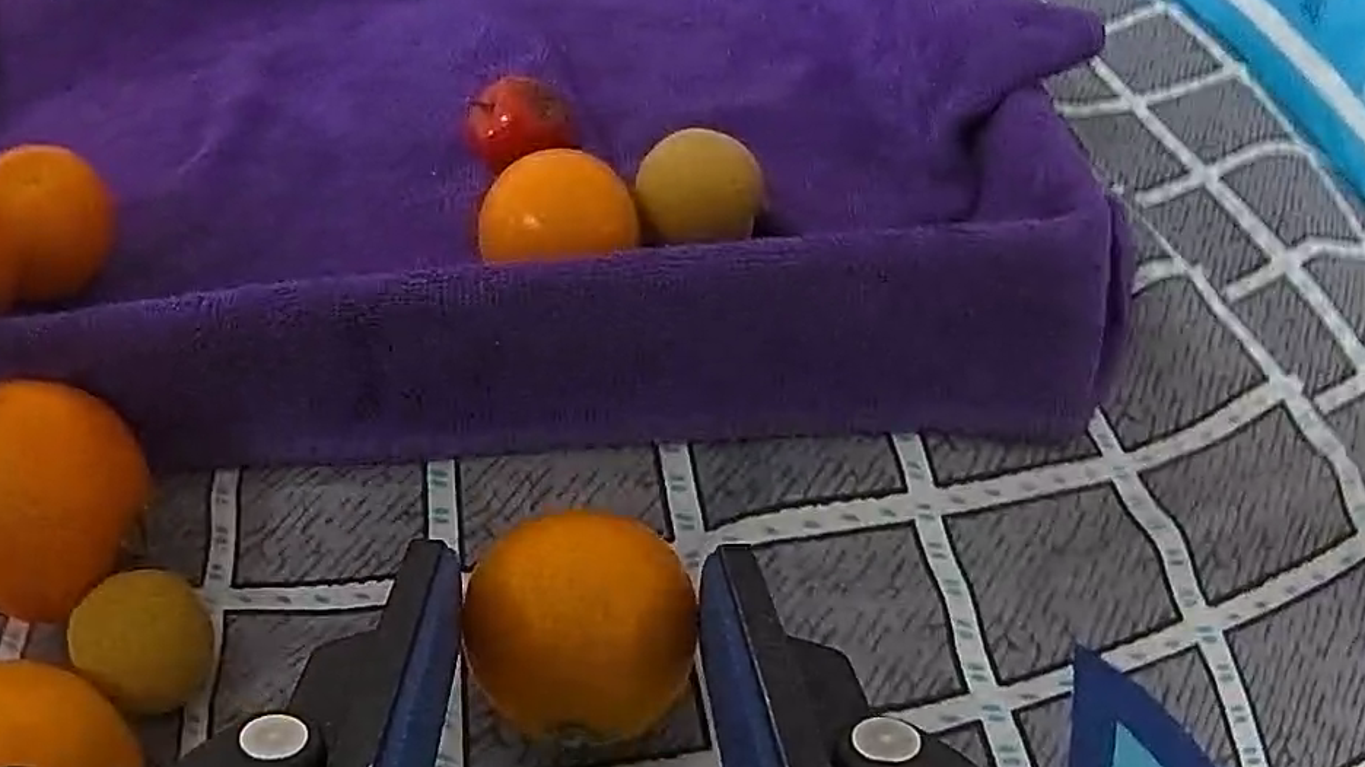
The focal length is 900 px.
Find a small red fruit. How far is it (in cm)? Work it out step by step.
Position in the image: (515, 118)
Opposite edges: (465, 137), (564, 103)
Span in the image = √((564 − 465)² + (137 − 103)²) = 105 px
Actual span ≈ 2.4 cm
Depth = focal length × actual span ÷ span in the image = 900 × 2.4 ÷ 105 = 20.6 cm
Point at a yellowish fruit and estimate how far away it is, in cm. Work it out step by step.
Position in the image: (700, 184)
Opposite edges: (632, 186), (764, 186)
Span in the image = 764 − 632 = 132 px
Actual span ≈ 2.6 cm
Depth = focal length × actual span ÷ span in the image = 900 × 2.6 ÷ 132 = 17.7 cm
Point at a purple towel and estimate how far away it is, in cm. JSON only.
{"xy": [333, 356], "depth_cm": 14.7}
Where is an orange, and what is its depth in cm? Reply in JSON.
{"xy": [581, 626], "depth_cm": 10.5}
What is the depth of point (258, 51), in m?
0.273
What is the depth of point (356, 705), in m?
0.083
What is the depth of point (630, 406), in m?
0.155
